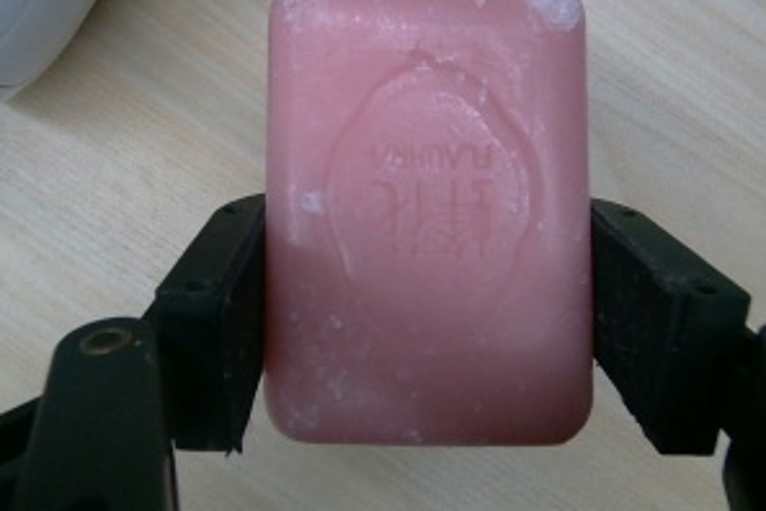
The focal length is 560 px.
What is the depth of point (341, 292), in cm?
8.5
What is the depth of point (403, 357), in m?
0.084
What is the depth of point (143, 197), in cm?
16.7
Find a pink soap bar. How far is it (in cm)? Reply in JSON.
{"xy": [429, 202], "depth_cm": 8.4}
